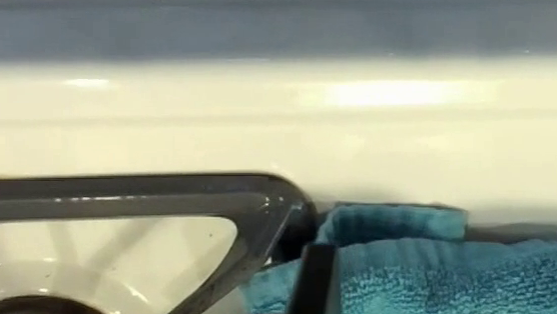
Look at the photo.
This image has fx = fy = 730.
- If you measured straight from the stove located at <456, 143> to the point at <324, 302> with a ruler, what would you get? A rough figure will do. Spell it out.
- one hundred forty-eight millimetres
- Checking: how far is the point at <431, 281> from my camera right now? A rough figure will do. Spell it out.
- two hundred sixty-four millimetres
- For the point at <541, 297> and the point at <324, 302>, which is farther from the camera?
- the point at <541, 297>
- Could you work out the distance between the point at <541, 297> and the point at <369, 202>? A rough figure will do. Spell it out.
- seventy-four millimetres
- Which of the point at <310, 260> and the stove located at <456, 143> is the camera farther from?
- the stove located at <456, 143>
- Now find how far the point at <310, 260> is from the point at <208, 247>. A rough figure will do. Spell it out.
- one hundred ninety-seven millimetres
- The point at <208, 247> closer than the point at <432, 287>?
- no
